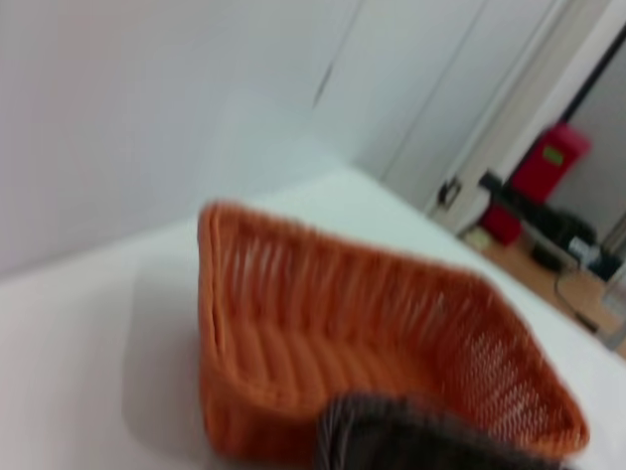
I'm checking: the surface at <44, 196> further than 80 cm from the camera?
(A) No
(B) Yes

(A) No

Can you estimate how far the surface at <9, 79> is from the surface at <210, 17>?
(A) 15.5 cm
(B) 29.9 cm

(A) 15.5 cm

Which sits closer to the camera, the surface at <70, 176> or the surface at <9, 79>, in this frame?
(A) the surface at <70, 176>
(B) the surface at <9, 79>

(B) the surface at <9, 79>

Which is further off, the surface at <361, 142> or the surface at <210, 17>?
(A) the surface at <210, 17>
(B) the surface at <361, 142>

(B) the surface at <361, 142>

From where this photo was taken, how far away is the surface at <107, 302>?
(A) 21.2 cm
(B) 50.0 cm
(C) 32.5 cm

(B) 50.0 cm

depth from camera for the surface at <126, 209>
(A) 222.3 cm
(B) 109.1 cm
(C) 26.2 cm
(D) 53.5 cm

(D) 53.5 cm

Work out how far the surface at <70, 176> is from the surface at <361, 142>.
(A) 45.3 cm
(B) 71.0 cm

(A) 45.3 cm

